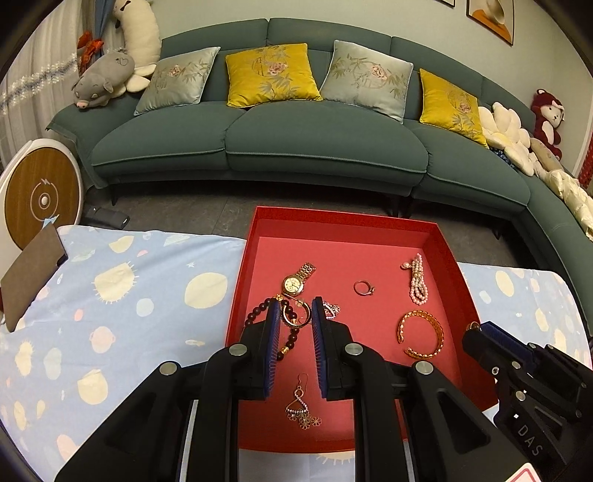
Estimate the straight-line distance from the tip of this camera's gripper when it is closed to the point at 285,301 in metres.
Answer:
0.10

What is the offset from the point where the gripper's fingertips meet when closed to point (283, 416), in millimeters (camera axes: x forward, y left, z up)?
(26, 12, -106)

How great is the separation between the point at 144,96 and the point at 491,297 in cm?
149.9

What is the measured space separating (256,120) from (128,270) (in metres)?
0.66

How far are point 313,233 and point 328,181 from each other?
0.54m

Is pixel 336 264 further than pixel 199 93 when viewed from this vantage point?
No

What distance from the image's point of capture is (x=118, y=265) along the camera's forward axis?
239mm

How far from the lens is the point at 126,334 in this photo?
0.612 ft

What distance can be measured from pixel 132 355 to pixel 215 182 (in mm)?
1037

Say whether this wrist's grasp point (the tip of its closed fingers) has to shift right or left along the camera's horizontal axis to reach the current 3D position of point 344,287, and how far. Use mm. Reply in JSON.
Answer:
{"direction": "right", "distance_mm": 53}

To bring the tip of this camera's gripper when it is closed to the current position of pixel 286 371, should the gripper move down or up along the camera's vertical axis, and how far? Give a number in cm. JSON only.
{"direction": "down", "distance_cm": 7.5}

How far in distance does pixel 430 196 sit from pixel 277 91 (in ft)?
2.53

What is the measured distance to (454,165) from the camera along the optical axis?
2.180ft

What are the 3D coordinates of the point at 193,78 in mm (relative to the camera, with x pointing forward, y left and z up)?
(789, 501, 817)

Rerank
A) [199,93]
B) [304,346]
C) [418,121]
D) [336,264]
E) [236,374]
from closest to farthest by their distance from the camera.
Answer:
[236,374]
[304,346]
[336,264]
[199,93]
[418,121]

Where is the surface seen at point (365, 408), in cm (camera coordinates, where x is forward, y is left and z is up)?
(5.1, -1.9, -4.4)

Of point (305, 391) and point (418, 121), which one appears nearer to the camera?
point (305, 391)

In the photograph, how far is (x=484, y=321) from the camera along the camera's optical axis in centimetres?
22.0

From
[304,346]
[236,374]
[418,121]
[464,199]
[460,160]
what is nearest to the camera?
[236,374]

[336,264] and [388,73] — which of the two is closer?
[336,264]

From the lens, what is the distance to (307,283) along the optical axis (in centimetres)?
25.3

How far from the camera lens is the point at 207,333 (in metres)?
0.20

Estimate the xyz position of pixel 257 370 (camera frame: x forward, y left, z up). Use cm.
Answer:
(6.9, 1.3, -4.1)

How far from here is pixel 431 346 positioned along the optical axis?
203 mm

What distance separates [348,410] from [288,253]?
18.8 centimetres

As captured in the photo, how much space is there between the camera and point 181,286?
0.776ft

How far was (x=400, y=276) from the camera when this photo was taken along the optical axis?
0.27m
